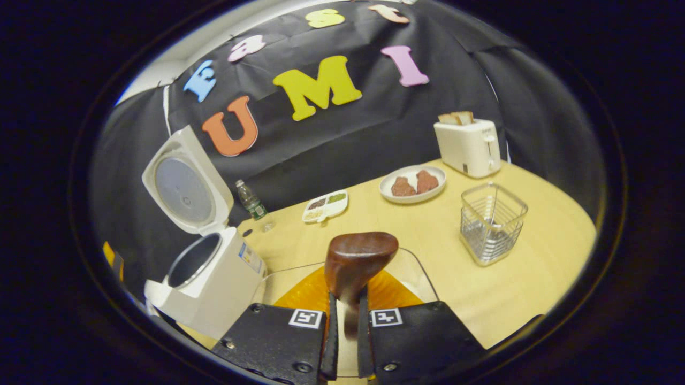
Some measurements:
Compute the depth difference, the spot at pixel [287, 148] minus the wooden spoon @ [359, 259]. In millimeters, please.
697 mm behind.
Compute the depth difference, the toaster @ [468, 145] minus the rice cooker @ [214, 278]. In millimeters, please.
171 mm behind.
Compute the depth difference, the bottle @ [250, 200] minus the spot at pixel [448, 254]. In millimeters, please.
295 mm behind.
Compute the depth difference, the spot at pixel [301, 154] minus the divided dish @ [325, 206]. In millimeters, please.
198 mm behind.
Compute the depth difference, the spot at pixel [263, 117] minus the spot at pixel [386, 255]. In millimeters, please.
611 mm behind.
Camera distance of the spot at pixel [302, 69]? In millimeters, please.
Its depth is about 582 mm.
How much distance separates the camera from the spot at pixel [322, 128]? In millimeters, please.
The depth is 732 mm.
